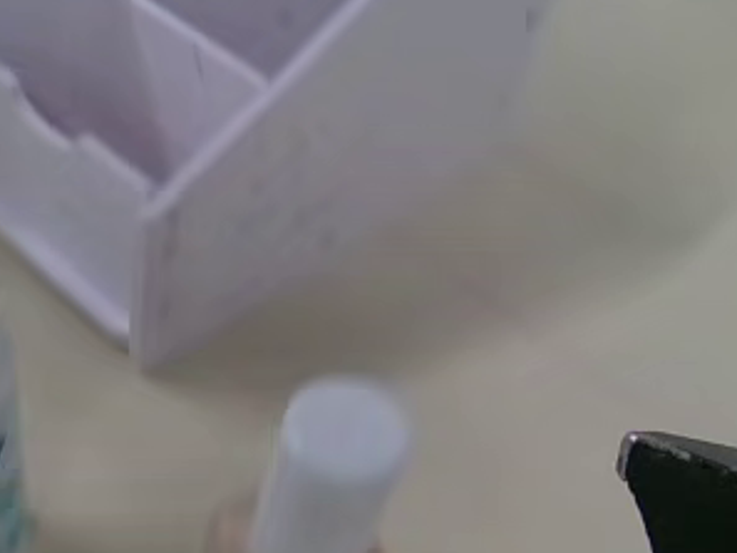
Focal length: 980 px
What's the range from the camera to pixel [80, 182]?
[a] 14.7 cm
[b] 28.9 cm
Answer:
[b] 28.9 cm
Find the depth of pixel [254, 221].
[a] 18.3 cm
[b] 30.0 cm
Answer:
[b] 30.0 cm
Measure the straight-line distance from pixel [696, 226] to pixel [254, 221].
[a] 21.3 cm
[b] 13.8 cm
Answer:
[a] 21.3 cm
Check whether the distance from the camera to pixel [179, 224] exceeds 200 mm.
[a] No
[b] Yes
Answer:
[b] Yes
